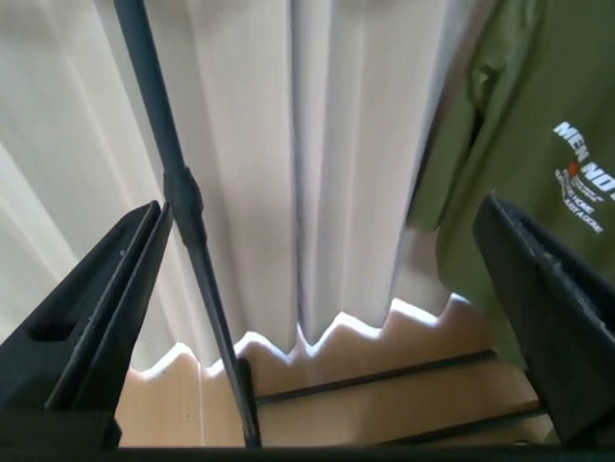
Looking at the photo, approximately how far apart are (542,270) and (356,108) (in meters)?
0.59

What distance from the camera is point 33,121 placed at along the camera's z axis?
0.53m

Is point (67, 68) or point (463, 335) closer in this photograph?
point (67, 68)

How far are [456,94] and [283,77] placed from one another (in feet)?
0.92

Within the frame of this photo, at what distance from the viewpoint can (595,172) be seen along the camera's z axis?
1.568 feet

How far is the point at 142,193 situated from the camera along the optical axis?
0.66 meters

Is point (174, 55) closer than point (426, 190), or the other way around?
point (174, 55)

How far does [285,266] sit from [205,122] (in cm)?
34.4

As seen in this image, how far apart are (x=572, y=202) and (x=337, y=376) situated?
0.79 metres

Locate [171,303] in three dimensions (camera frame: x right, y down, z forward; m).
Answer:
(-0.320, 0.168, 0.961)

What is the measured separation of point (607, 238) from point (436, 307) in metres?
0.75

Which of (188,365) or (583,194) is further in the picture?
(188,365)

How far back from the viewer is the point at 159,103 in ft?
1.00

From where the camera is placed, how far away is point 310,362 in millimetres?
1151

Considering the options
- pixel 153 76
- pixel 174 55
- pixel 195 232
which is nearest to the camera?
pixel 153 76

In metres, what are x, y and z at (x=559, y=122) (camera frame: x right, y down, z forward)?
(0.298, -0.129, 0.506)

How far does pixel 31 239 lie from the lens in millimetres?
719

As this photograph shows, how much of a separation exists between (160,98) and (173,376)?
0.99 metres

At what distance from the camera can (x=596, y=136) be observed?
0.47 meters

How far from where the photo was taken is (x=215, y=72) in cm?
56.2

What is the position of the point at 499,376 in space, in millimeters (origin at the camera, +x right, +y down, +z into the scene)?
(513, 392, 1142)

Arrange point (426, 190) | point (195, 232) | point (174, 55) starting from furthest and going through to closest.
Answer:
point (426, 190), point (174, 55), point (195, 232)

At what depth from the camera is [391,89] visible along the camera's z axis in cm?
62.4
